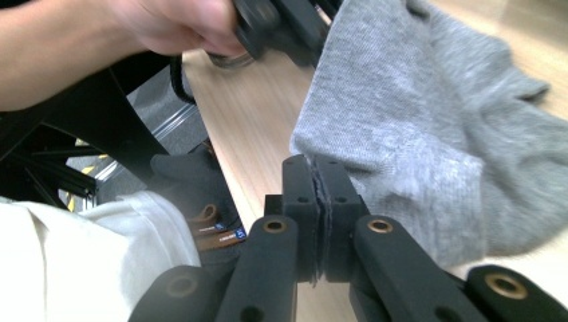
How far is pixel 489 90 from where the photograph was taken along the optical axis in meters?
0.13

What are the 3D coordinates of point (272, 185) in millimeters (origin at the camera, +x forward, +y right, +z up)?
(165, -6, -15)

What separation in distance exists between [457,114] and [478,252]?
5.7cm

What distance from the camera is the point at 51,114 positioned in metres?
0.35

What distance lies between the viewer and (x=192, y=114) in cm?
130.3

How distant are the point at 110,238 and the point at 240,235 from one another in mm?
93

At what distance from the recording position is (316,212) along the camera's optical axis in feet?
0.25

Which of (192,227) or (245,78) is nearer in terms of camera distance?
(245,78)

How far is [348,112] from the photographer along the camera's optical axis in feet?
0.31

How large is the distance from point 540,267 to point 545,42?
106 millimetres

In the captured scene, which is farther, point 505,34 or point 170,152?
point 170,152

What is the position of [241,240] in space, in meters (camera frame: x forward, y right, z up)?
(0.233, -0.033, -0.065)

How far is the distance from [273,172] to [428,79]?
93 mm

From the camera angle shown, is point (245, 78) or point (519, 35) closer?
point (519, 35)

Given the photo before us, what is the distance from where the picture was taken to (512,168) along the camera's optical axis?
0.358ft

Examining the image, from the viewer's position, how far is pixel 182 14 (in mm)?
125

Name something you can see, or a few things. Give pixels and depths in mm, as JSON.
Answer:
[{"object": "sock", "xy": [434, 134], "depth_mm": 113}]

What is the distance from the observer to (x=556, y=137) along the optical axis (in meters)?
0.11
